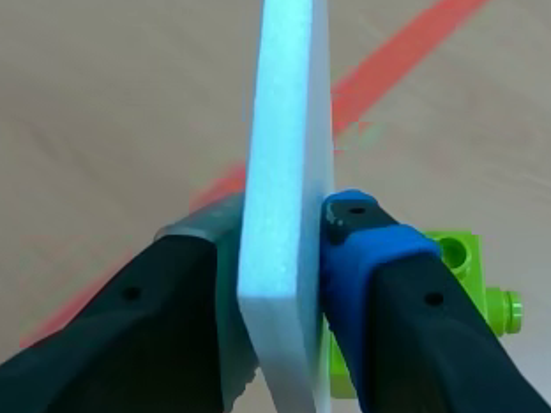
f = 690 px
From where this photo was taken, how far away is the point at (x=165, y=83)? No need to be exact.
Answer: 32cm
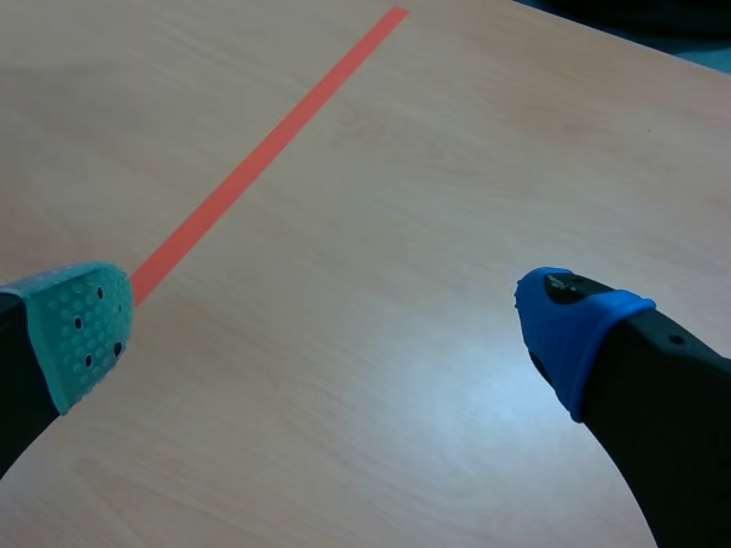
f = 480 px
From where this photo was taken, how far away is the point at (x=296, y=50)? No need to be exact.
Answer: 47cm
